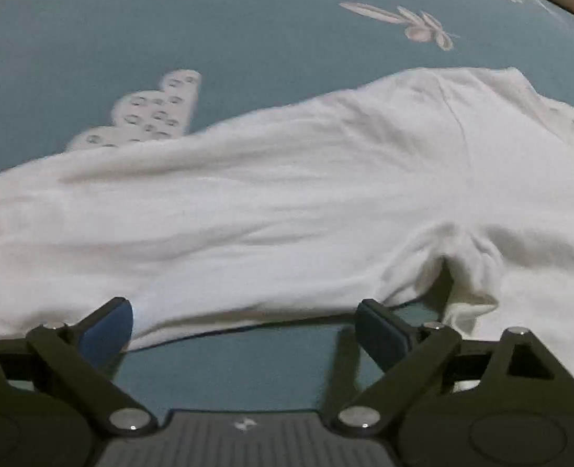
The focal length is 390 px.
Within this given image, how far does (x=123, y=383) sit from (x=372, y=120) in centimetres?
19.2

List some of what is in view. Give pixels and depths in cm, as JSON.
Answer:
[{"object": "teal bedsheet", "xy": [91, 31], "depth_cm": 27.9}]

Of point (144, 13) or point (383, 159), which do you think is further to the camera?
point (144, 13)

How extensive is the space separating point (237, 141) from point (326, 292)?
0.310 feet

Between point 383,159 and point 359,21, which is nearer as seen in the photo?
point 383,159

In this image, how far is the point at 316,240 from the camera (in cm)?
18.1

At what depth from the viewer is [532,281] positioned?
189 millimetres

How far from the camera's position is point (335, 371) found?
15.7cm

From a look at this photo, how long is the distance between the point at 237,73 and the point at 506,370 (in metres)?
0.246

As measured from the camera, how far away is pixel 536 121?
267 millimetres

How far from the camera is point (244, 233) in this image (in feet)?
0.589

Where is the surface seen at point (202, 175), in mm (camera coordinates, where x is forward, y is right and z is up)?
(197, -43, 30)

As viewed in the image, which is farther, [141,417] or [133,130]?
[133,130]

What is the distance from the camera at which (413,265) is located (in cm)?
17.5

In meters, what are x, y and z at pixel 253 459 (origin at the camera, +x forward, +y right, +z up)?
(0.053, -0.004, -0.035)

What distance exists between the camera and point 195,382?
0.483 feet

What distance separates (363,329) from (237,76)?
0.192 metres

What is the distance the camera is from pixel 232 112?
23.4cm
